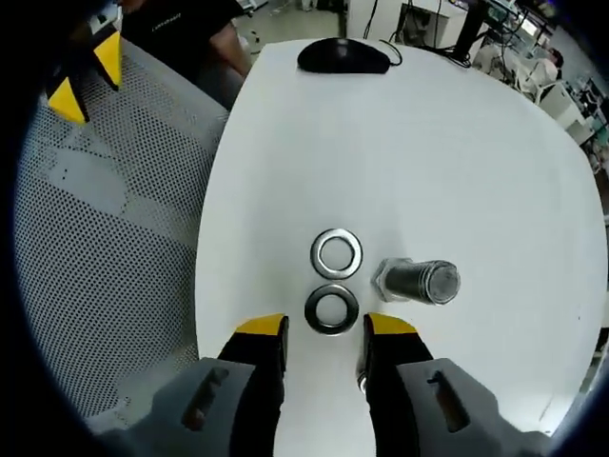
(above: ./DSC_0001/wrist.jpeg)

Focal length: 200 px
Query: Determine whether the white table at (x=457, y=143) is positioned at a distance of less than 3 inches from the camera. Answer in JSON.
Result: {"estimate": false}
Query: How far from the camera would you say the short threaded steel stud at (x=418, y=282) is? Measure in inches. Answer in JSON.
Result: {"estimate_in": 2.8}
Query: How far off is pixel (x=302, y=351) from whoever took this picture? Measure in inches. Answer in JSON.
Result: {"estimate_in": 4.9}
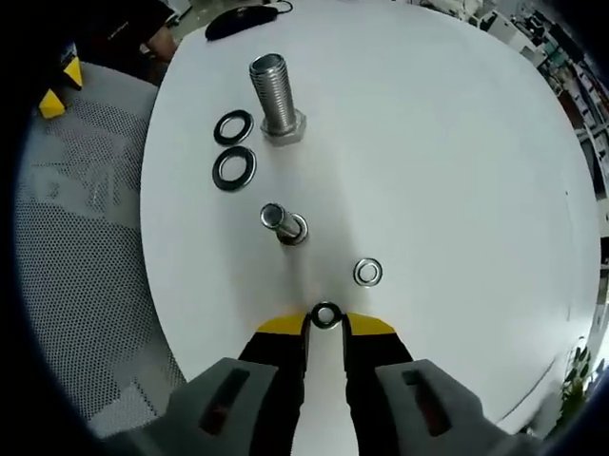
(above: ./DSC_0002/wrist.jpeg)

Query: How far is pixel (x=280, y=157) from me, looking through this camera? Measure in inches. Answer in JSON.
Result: {"estimate_in": 5.4}
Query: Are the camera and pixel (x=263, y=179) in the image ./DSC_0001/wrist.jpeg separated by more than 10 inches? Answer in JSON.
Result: {"estimate": false}
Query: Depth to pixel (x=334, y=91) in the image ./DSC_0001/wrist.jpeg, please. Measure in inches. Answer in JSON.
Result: {"estimate_in": 7.0}
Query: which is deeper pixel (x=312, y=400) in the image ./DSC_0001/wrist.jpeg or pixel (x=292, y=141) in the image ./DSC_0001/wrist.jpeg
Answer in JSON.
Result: {"estimate": "pixel (x=292, y=141) in the image ./DSC_0001/wrist.jpeg"}
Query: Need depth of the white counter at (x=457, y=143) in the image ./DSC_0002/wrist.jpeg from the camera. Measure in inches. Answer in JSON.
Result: {"estimate_in": 5.3}
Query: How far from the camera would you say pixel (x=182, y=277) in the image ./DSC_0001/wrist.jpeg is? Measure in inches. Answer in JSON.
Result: {"estimate_in": 6.2}
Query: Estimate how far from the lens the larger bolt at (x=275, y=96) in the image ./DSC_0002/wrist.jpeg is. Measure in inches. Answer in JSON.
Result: {"estimate_in": 3.5}
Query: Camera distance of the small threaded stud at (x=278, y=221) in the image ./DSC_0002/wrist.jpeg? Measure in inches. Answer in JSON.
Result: {"estimate_in": 2.7}
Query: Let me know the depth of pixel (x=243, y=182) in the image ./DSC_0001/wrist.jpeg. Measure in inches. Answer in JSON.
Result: {"estimate_in": 6.2}
